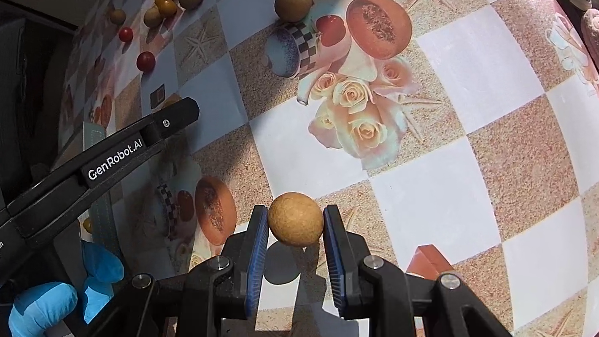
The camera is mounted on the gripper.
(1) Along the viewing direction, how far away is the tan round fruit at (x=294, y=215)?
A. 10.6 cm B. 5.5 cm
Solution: A
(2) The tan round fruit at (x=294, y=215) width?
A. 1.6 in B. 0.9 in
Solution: B
